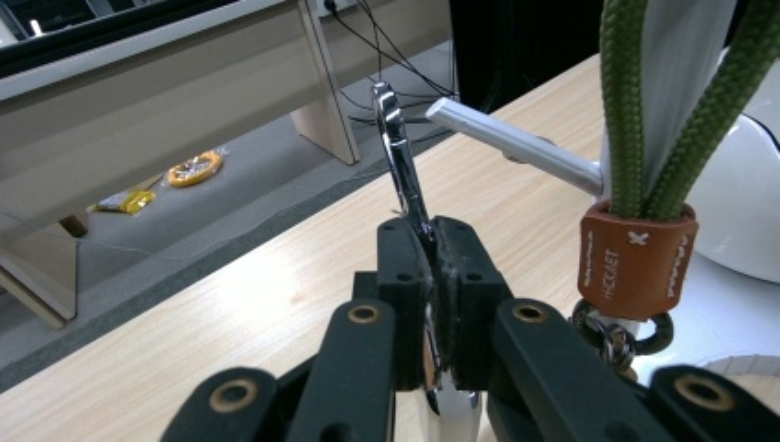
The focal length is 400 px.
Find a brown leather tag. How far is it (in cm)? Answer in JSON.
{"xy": [637, 260], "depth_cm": 10.0}
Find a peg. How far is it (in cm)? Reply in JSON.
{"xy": [516, 144], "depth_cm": 10.9}
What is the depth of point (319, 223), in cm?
36.5
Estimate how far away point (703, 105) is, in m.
0.078
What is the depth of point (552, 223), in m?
0.298
